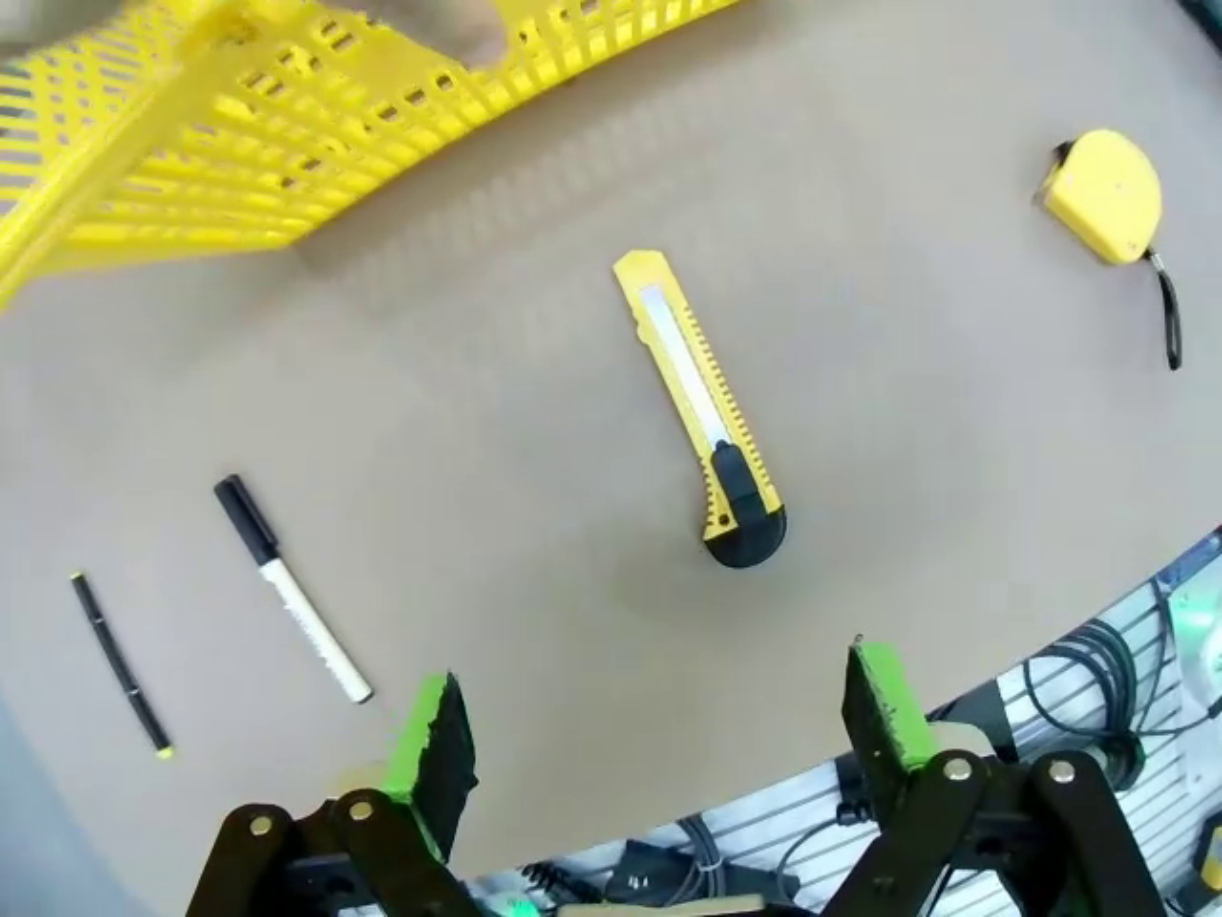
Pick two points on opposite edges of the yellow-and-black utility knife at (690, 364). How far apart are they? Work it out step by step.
Real size ≈ 14.4 cm
Edges: (653, 251), (757, 565)
Size in the image = √((757 − 653)² + (565 − 251)²) = 331 px
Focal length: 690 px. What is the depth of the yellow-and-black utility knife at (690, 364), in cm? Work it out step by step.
Depth = focal length × real size / size in the image = 690 × 14.4 / 331 = 30.0 cm
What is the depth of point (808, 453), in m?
0.299
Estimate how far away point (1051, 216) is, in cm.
27.0
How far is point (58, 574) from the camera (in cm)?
35.9
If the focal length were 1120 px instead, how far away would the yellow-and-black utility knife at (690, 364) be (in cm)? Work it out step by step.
Depth = focal length × real size / size in the image = 1120 × 14.4 / 331 = 48.7 cm
